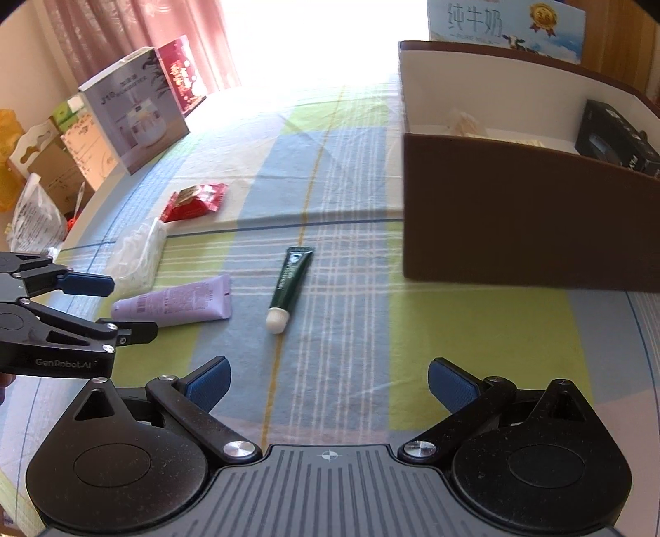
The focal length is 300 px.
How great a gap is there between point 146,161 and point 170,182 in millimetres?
128

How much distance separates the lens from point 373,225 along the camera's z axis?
0.878 ft

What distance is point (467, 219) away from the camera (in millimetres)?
165

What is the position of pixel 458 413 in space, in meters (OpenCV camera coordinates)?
(0.034, 0.033, 0.070)

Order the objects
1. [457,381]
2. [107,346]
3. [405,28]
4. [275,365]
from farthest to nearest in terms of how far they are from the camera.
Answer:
[405,28]
[275,365]
[107,346]
[457,381]

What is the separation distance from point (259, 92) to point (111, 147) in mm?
309

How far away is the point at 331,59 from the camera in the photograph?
1.321 metres

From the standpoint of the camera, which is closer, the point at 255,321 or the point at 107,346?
the point at 107,346

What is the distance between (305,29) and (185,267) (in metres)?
1.584

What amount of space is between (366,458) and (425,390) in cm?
13.9

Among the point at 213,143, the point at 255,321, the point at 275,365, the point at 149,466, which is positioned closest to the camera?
the point at 149,466

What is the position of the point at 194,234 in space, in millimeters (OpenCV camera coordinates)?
(-144, -55, 307)

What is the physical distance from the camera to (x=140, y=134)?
0.398 m

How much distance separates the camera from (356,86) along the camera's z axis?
46.4 cm

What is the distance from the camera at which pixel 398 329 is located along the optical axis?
0.684ft

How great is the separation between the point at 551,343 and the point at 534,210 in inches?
3.92

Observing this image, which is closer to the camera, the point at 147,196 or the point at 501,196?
the point at 501,196

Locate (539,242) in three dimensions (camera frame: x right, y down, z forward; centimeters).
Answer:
(13.6, -2.8, 16.5)

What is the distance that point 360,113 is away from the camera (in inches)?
15.51

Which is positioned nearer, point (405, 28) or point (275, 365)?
point (275, 365)

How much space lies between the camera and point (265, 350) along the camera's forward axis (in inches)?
8.49

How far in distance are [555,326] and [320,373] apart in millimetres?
176

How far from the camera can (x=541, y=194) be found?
0.134 metres
